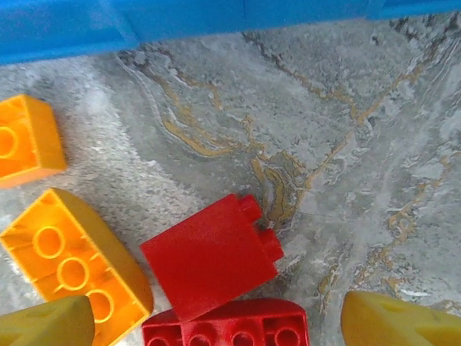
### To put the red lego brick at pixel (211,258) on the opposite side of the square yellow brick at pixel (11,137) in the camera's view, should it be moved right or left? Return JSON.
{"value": "left"}

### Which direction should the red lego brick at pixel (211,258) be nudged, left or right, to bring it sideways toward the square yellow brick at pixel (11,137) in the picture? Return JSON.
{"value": "left"}

